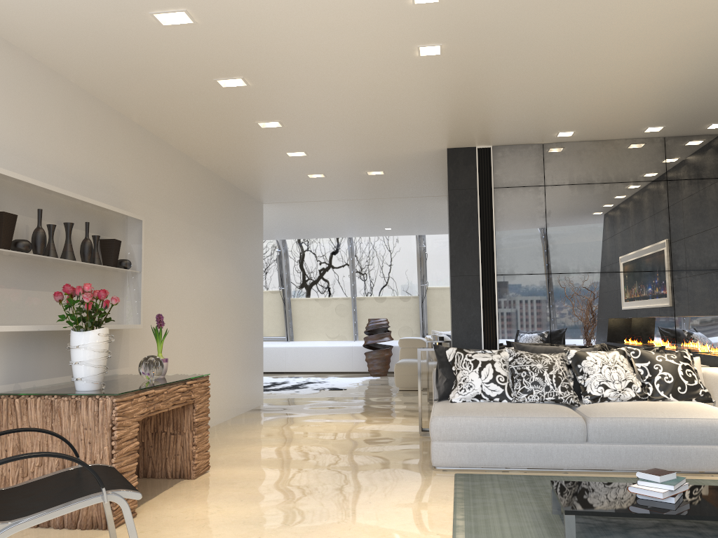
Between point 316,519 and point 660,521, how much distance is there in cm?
193

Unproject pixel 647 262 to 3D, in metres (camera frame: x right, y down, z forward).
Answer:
(2.77, -0.06, 5.97)

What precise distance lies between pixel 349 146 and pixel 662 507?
4.25 m

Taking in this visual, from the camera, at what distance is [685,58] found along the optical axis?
4.23m

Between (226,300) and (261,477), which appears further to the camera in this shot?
(226,300)

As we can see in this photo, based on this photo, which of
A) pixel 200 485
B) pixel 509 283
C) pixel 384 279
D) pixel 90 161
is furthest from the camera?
pixel 384 279

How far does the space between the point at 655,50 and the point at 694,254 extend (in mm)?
2559

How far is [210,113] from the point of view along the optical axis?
17.0 ft

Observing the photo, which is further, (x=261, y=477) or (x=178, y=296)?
(x=178, y=296)

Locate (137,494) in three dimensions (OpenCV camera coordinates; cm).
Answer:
(-94, 96, 265)

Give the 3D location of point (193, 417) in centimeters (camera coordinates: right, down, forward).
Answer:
(-123, 111, 463)

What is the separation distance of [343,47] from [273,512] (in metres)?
2.94

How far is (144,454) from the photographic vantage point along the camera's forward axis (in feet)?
15.3

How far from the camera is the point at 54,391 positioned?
3682 mm

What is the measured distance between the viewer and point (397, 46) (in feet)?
13.1

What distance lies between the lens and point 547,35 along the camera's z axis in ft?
12.7

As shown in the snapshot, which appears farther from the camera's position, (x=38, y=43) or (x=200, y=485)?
(x=200, y=485)

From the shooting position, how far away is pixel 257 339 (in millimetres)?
8689

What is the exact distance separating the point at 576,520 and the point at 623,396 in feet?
6.35

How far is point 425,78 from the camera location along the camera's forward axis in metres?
4.53

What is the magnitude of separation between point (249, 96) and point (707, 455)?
14.1 ft

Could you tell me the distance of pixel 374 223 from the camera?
1112 centimetres

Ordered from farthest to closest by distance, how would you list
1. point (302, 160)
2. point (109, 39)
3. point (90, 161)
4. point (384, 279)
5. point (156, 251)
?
point (384, 279) > point (302, 160) > point (156, 251) > point (90, 161) > point (109, 39)
